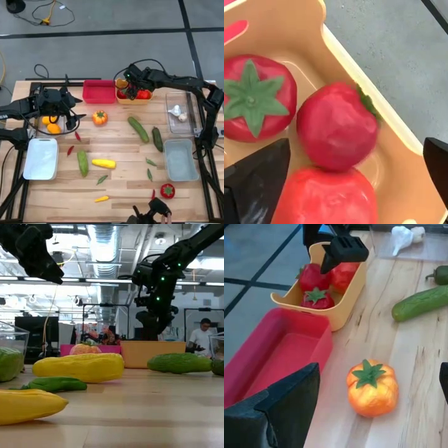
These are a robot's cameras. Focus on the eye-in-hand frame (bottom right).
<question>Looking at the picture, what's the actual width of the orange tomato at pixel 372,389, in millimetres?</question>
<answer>roughly 69 mm</answer>
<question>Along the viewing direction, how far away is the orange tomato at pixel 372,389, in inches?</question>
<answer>roughly 10.3 in</answer>
